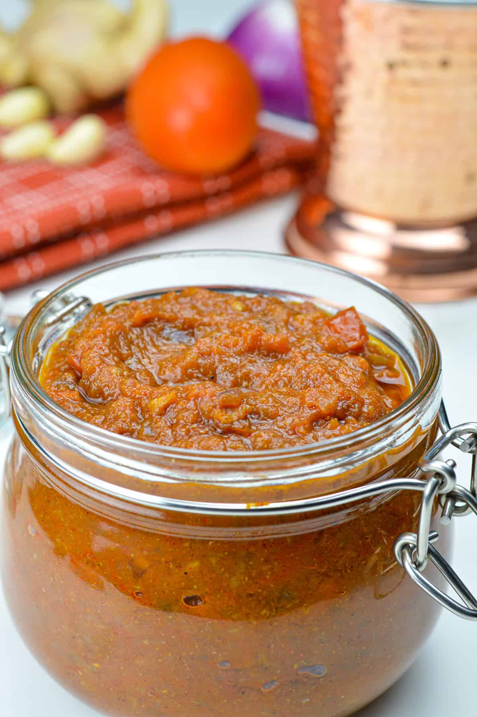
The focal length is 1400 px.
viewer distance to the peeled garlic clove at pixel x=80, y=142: 58 cm
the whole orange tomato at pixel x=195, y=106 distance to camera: 56 cm
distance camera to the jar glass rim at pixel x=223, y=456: 31 cm
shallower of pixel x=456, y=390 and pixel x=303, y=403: pixel x=303, y=403
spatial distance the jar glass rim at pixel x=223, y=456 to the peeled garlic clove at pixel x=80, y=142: 30 cm
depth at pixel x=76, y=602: 33 cm
